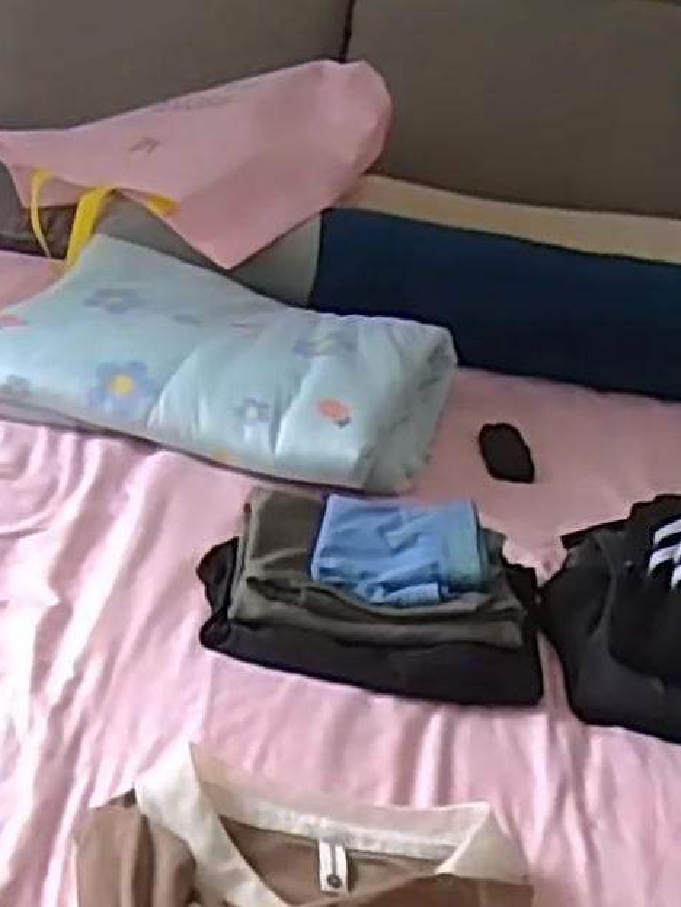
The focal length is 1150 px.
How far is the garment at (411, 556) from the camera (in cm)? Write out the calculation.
Edge pixels: (311, 556), (491, 565)
True size: about 15.6 cm
Size in the image = sqrt((491 - 311)^2 + (565 - 556)^2) = 180 px
Depth = focal length * true size / size in the image = 1150 * 15.6 / 180 = 99.7 cm
